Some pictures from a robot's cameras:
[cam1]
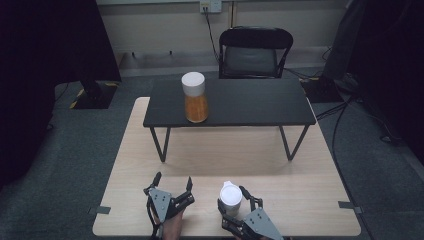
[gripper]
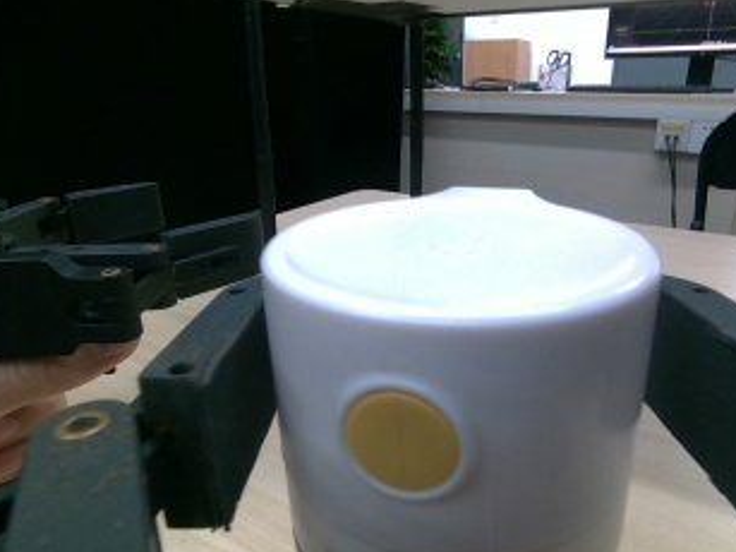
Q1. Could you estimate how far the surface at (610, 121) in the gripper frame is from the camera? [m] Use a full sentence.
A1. The depth at the surface at (610, 121) in the gripper frame is 1.5 meters.

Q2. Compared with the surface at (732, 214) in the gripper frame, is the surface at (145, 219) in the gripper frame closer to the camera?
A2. Yes.

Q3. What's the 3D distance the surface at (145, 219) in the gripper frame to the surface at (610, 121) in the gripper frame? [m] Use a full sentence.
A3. The surface at (145, 219) in the gripper frame and the surface at (610, 121) in the gripper frame are 1.5 meters apart.

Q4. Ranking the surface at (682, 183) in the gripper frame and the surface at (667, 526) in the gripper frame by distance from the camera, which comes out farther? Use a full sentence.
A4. Between the surface at (667, 526) in the gripper frame and the surface at (682, 183) in the gripper frame, the one that lies farther from the camera is the surface at (682, 183) in the gripper frame.

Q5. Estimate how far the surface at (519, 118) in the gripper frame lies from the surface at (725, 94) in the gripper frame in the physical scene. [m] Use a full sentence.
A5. The surface at (519, 118) in the gripper frame lies at a distance from the surface at (725, 94) in the gripper frame of about 0.6 meters.

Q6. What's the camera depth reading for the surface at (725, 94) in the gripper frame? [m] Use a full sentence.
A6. The surface at (725, 94) in the gripper frame has a depth from the camera of 1.4 meters.

